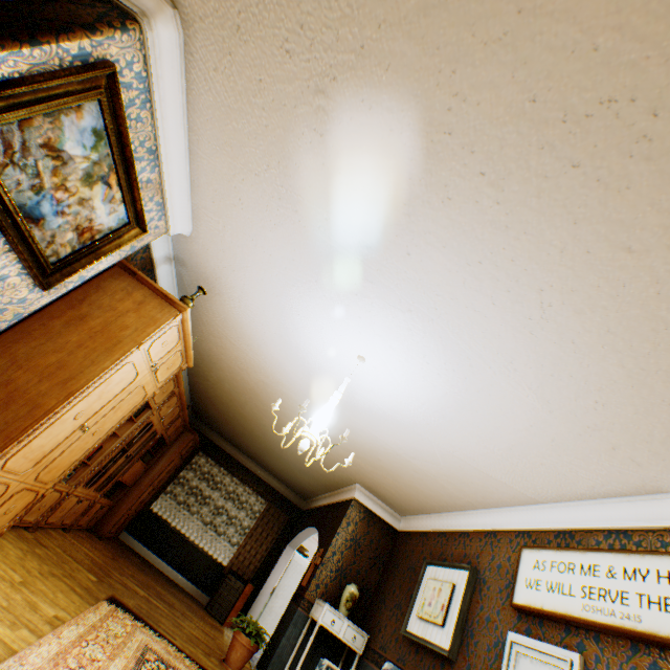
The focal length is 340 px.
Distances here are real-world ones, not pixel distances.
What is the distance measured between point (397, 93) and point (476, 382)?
7.50 ft

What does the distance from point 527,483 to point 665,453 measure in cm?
139

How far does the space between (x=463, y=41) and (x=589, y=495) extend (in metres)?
3.82

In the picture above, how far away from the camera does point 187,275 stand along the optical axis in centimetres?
443

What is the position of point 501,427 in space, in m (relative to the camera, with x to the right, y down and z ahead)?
(1.60, 0.89, 3.21)

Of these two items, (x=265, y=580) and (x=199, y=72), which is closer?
(x=199, y=72)

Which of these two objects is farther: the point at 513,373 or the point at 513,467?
the point at 513,467

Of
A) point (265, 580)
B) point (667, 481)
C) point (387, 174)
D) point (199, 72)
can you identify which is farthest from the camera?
point (265, 580)

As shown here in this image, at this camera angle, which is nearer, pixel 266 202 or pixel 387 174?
pixel 387 174

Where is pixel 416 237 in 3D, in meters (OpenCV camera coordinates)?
(0.57, -0.68, 2.34)

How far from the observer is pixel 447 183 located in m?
2.00

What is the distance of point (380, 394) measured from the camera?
392 cm

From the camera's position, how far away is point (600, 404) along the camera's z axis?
2.48m

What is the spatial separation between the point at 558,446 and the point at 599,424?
49 cm

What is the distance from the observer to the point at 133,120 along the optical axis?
245 cm

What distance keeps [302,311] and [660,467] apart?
3.30 meters

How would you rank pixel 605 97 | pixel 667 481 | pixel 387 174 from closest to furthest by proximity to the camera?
pixel 605 97
pixel 387 174
pixel 667 481

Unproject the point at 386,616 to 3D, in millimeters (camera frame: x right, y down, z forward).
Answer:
(781, 4235, 5047)

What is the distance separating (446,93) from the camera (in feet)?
5.64

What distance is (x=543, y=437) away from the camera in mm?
3006

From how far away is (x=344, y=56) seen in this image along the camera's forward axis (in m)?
1.84

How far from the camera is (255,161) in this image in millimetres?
2623

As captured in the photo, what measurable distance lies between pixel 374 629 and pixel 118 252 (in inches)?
244
